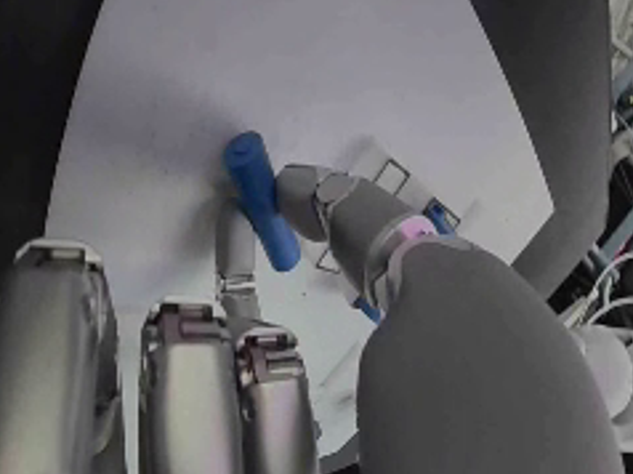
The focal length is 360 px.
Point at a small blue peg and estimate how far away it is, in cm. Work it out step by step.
Position in the image: (256, 195)
Endpoints: (237, 137), (283, 270)
Size in pixels = √((283 - 237)² + (270 - 137)²) = 141 px
Physical size ≈ 5.2 cm
Depth = focal length · physical size / size in pixels = 360 · 5.2 / 141 = 13.3 cm
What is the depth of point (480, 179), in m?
0.217
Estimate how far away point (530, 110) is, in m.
0.202
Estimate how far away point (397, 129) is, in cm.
15.7
